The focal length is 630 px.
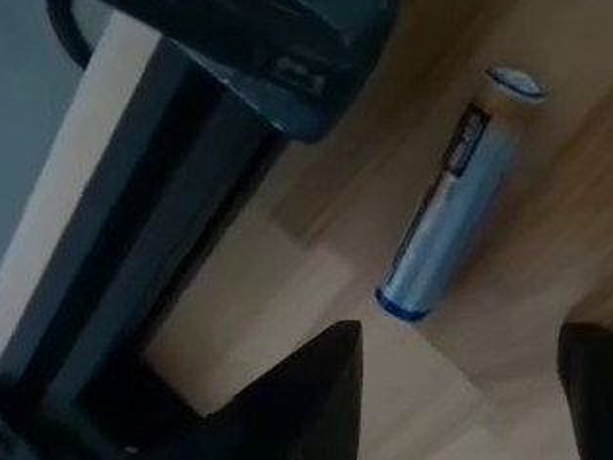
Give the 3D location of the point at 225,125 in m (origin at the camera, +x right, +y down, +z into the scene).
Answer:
(-0.011, -0.015, 0.094)

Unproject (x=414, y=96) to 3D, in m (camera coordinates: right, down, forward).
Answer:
(0.017, -0.021, 0.098)

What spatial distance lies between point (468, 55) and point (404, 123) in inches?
0.59

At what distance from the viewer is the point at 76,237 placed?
4.57 inches

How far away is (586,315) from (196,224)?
6.6 centimetres

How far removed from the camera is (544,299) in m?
0.099

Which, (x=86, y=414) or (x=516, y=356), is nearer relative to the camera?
(x=516, y=356)

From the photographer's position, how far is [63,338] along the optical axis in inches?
5.16

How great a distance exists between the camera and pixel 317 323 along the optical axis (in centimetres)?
12.3

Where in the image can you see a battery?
(454, 193)

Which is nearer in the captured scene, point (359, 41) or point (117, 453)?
point (359, 41)

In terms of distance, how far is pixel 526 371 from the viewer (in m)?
0.105

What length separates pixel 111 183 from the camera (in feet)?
0.351

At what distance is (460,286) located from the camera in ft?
0.347

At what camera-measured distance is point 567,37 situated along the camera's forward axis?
0.084 m

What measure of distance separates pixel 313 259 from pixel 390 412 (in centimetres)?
3.4

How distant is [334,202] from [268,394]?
4.5cm
